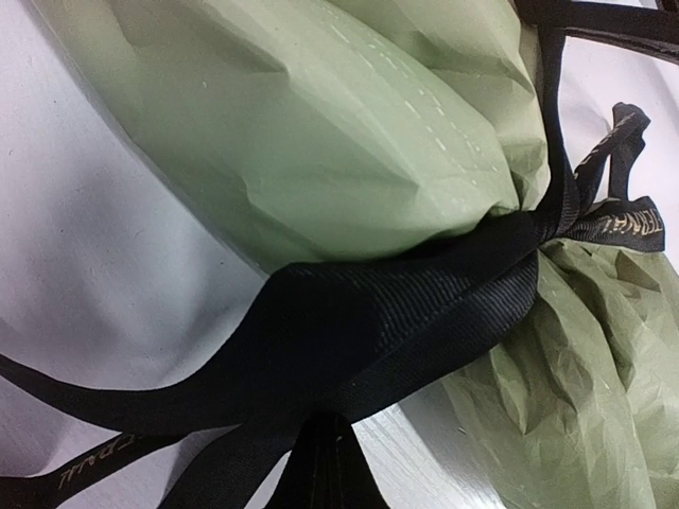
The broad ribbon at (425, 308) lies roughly 2 inches from the fingertips.
